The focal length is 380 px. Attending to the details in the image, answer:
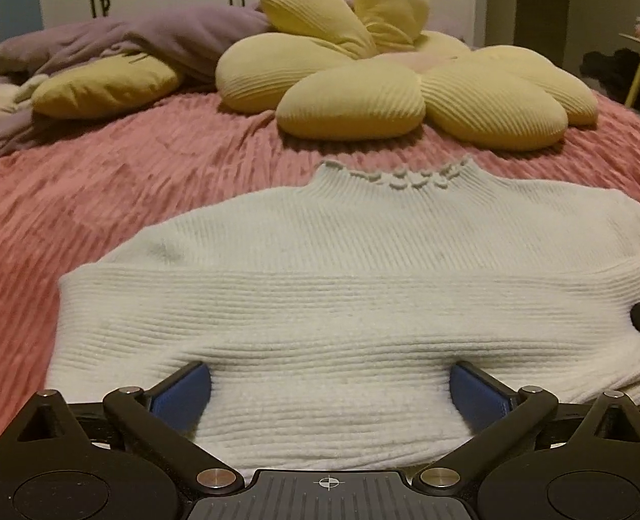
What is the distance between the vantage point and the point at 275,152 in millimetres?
336

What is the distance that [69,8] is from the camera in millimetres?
1418

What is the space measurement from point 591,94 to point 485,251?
1.280 feet

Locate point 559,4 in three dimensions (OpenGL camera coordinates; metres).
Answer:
(1.839, 2.027, -2.017)

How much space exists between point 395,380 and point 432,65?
46.1 cm

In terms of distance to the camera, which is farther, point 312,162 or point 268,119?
point 268,119

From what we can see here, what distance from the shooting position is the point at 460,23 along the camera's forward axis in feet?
5.21

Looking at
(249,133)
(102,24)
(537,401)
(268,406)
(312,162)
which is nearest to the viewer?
(537,401)

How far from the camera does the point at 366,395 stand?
12.9 cm

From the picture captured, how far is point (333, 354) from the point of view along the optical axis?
0.15 m

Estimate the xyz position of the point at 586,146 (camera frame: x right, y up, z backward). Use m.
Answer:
(0.280, 0.124, -0.317)

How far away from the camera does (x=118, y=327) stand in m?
0.16

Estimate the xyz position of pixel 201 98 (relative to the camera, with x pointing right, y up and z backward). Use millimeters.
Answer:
(-176, 241, -510)

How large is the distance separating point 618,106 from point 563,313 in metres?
0.63

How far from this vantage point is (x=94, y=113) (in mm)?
503

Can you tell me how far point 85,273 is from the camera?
18.1 centimetres

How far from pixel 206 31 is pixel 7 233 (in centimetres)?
42.9

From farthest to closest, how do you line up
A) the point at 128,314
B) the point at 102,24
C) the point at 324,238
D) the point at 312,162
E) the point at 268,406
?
the point at 102,24
the point at 312,162
the point at 324,238
the point at 128,314
the point at 268,406

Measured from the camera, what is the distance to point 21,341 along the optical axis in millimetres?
179

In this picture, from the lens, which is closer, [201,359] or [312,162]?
[201,359]

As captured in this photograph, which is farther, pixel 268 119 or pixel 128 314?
pixel 268 119

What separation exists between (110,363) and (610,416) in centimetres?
18.1

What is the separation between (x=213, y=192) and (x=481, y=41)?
201.8 centimetres
